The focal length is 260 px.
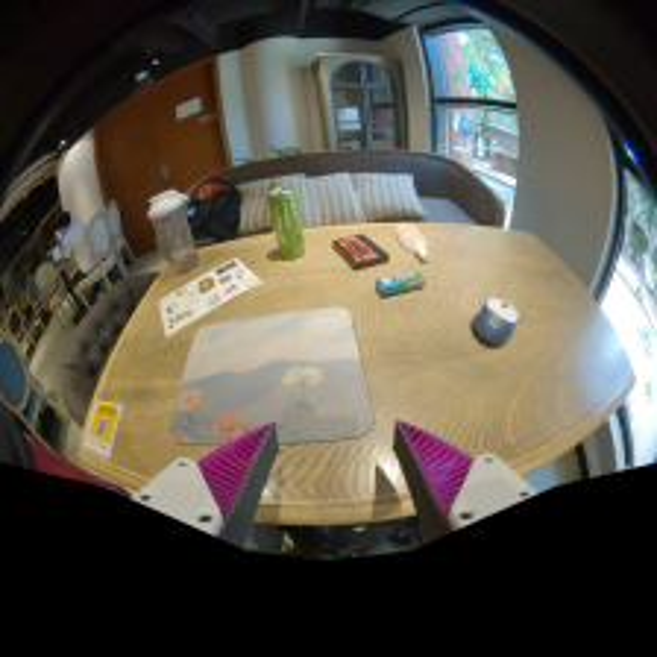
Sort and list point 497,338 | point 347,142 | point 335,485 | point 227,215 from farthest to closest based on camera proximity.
point 347,142 > point 227,215 > point 497,338 > point 335,485

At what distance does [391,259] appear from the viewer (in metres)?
0.507

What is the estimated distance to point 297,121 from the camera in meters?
2.058

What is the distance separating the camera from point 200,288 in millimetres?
504

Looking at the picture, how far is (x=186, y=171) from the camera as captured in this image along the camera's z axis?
7.474ft

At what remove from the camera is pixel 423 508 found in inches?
3.16

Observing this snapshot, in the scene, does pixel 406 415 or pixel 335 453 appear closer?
pixel 335 453

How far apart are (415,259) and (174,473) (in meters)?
0.528

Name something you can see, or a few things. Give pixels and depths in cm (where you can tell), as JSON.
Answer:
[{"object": "paper leaflet", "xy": [206, 294], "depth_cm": 48.3}, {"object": "brown box", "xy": [359, 253], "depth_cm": 50.1}, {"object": "green bottle", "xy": [285, 221], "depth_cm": 47.9}, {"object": "wooden table", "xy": [412, 338], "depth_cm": 35.2}, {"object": "yellow card", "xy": [107, 426]}, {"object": "grey mouse mat", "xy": [280, 373], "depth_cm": 32.9}]

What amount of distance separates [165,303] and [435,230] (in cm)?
68.6

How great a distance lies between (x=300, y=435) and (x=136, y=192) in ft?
12.095

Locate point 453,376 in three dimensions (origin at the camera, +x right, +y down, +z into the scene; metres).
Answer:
(0.160, 0.063, 0.299)

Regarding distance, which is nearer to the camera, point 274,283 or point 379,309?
point 379,309

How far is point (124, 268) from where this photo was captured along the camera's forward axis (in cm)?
228.2

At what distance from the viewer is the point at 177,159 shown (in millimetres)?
2140

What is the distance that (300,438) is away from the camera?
26.4 centimetres

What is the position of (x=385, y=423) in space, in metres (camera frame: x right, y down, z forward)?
(0.063, 0.107, 0.268)

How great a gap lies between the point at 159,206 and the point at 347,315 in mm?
480
